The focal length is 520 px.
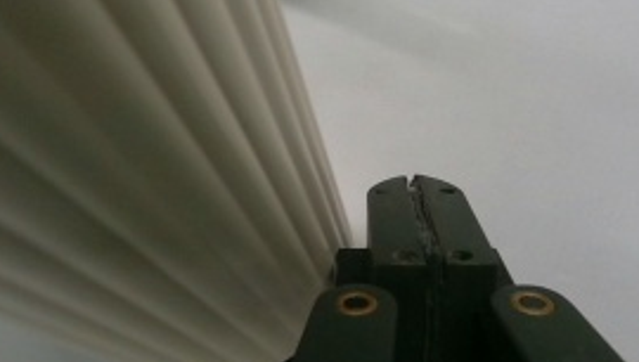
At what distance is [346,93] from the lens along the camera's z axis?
0.489ft

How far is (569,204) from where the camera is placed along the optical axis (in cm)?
11.9

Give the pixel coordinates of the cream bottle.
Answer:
[79,119]

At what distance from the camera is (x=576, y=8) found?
149 millimetres

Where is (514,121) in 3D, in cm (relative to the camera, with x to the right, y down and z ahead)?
(5.2, -1.6, 13.3)

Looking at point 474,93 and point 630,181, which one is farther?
point 474,93

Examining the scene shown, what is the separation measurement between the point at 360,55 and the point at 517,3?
0.168 feet

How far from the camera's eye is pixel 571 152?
12.5 centimetres

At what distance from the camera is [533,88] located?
137 millimetres

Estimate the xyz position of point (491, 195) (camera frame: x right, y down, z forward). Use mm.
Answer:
(43, 4, 124)

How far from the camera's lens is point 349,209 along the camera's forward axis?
12.6 centimetres

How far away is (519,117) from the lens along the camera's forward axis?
13.3 cm

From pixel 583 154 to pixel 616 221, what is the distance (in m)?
0.019

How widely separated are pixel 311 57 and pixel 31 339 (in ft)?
0.345

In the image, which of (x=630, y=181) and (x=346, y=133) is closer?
(x=630, y=181)

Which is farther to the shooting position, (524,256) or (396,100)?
(396,100)

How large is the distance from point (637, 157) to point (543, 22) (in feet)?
0.168

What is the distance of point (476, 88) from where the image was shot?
14.1cm
